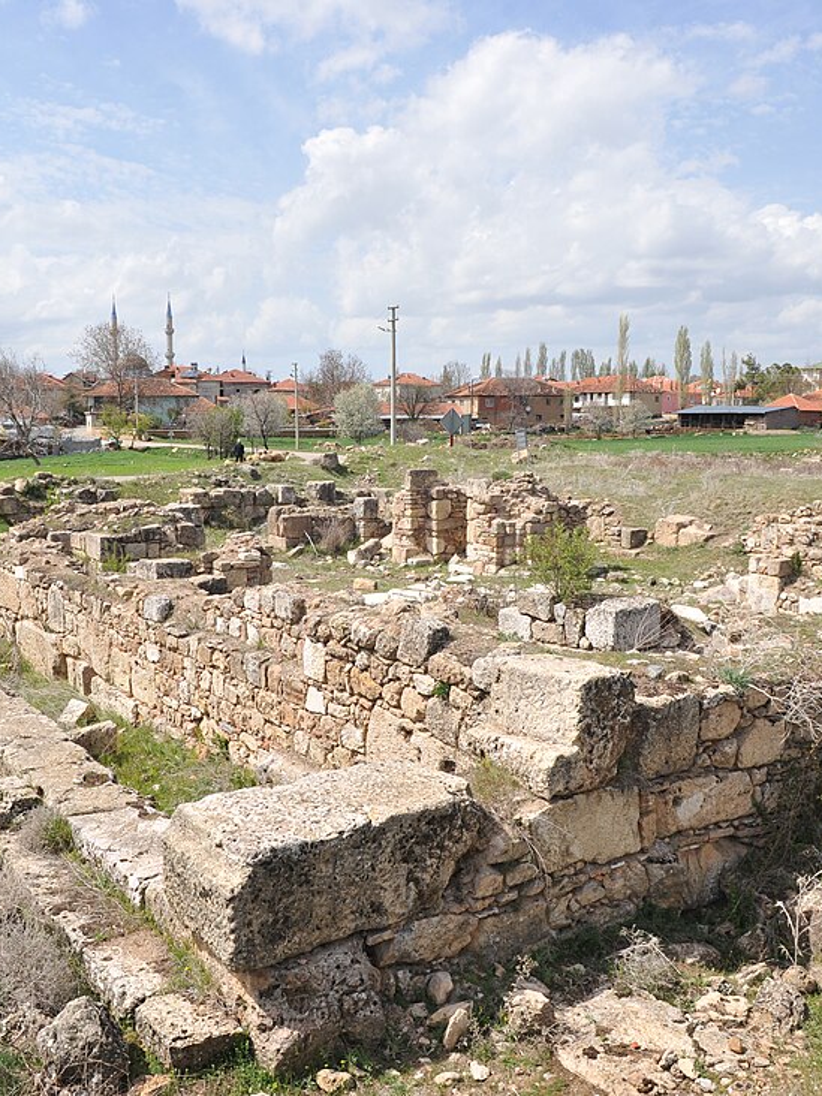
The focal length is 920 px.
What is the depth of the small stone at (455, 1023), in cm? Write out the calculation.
Opposite edges: (471, 1003), (443, 1048)
Physical size ≈ 21.8 cm
Apparent size = √((471 − 443)² + (1048 − 1003)²) = 53 px
Distance = focal length × physical size / apparent size = 920 × 21.8 / 53 = 378.4 cm
